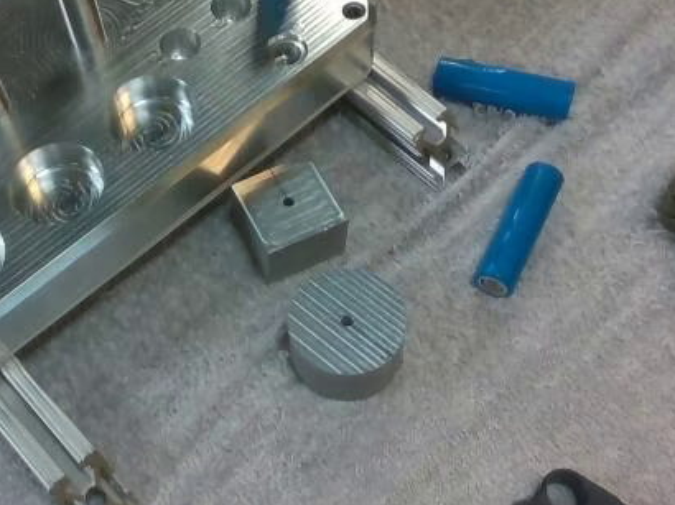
Prompt: The blue cylinder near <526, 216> stays where it is. Does the machined silver metal fixture plate near <74, 73> need to be moved left or right to reach it?
Response: Right.

Prompt: To reach the blue cylinder, which vertical direction in the picture must the machined silver metal fixture plate near <74, 73> travel?
Response: Down.

Prompt: Is the width of the blue cylinder larger than 3 centimeters?
Response: No.

